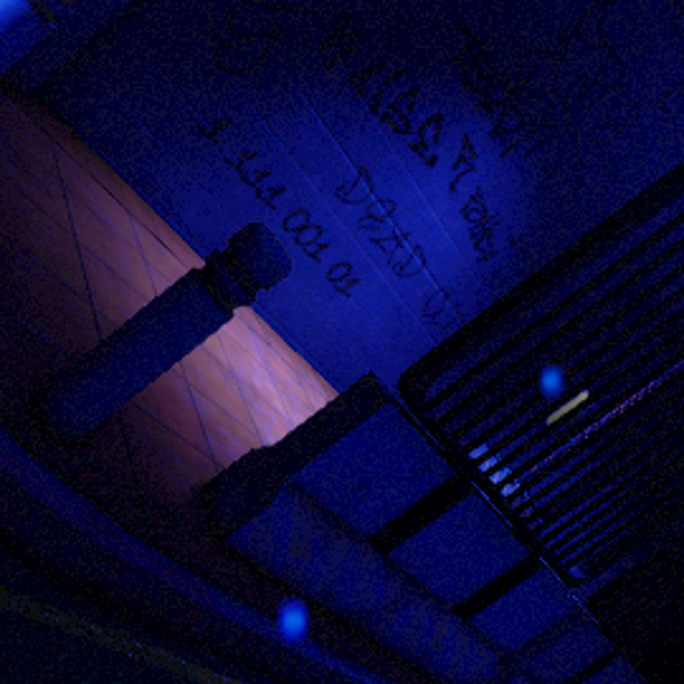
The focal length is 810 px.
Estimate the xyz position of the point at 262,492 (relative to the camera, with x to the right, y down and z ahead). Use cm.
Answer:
(-35, 71, 373)

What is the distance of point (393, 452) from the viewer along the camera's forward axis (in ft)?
12.5

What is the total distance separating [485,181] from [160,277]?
11.7 ft

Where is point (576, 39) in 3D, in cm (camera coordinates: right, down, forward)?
(214, -262, 760)

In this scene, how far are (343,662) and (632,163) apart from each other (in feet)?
21.5

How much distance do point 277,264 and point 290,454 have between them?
1.07 m

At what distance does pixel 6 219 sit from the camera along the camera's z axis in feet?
14.1

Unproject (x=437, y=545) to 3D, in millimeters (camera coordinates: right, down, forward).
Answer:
(525, 1126, 4278)

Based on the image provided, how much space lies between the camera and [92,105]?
22.0 ft

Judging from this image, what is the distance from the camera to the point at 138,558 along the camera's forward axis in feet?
9.80

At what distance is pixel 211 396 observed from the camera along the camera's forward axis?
16.7 feet

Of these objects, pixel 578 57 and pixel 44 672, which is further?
pixel 578 57

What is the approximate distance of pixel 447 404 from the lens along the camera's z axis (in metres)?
9.70

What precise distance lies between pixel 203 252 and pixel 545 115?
3422 mm

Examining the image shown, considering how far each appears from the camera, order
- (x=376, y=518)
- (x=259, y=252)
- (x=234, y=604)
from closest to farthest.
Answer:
(x=259, y=252), (x=234, y=604), (x=376, y=518)

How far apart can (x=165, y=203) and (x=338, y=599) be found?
4203 millimetres

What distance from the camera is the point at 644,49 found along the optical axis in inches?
310

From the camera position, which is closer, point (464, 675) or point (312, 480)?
point (312, 480)

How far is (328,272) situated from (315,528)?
15.0 feet

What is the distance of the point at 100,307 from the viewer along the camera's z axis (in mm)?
4530

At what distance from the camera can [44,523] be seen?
2.79 meters

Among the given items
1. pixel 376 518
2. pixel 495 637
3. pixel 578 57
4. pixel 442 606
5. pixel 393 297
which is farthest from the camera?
pixel 393 297

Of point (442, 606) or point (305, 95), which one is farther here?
point (305, 95)
